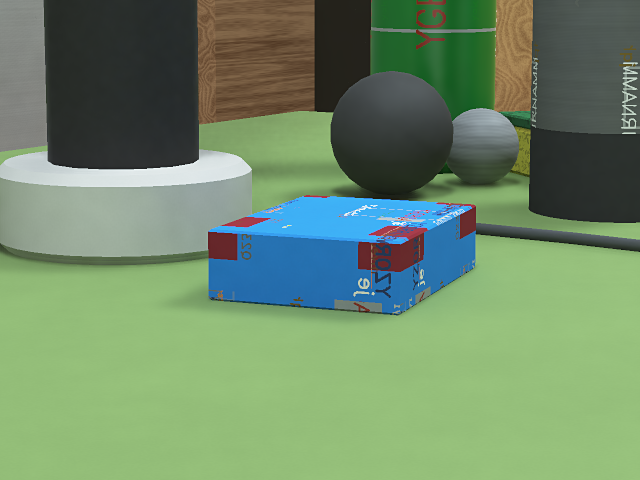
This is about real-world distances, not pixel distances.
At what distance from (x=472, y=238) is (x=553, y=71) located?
5.96 inches

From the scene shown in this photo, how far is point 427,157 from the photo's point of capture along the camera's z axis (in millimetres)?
812

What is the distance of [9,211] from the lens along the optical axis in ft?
2.168

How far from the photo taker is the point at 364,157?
811mm

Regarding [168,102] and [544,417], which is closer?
[544,417]

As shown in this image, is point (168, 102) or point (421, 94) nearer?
point (168, 102)

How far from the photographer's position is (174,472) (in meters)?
0.388

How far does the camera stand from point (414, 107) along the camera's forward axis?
808 mm

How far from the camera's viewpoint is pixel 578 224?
2.451 feet

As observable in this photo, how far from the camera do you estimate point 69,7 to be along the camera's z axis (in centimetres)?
65.4

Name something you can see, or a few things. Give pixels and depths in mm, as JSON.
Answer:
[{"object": "ball", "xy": [482, 146], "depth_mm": 855}]

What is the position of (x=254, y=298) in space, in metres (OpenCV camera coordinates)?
(-0.023, 0.020, 0.574)

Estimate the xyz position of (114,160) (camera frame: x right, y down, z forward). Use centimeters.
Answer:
(-8.1, -3.1, 65.9)

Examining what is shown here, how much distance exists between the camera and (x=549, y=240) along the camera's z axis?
70.0 cm

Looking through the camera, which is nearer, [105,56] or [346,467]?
[346,467]

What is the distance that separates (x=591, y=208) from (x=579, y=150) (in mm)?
27

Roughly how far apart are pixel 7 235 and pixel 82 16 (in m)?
0.092

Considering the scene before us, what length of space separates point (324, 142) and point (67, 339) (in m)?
0.566
